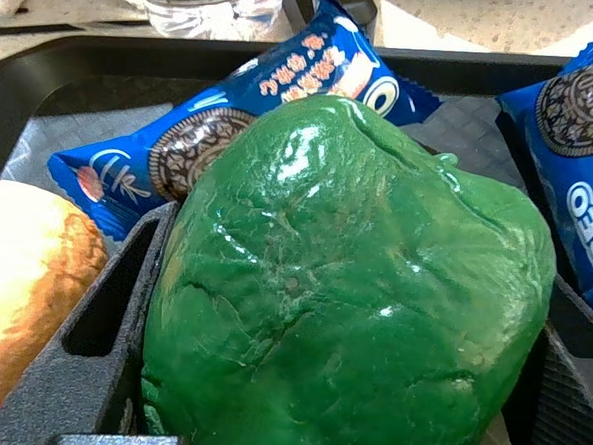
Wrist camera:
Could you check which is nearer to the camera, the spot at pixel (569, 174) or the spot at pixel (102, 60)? the spot at pixel (569, 174)
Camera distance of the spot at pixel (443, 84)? approximately 19.3 cm
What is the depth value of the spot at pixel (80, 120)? approximately 19.4 cm
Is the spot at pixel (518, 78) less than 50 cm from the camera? yep
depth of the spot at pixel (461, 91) approximately 19.3 cm
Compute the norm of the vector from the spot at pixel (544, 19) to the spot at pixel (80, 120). approximately 22.0 cm
